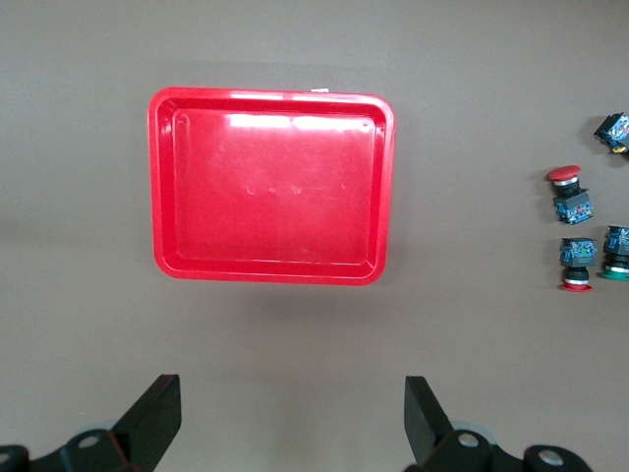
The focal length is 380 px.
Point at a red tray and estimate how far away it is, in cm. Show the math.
Position in the image: (271, 181)
Edges: (152, 182), (390, 190)
Span in pixels = √((390 - 152)² + (190 - 182)²) = 238 px
Real span ≈ 32.8 cm
Depth = focal length · real span / span in pixels = 380 · 32.8 / 238 = 52.4 cm
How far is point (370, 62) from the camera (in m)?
0.52
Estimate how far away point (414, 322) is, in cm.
59.1
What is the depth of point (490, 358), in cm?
60.3
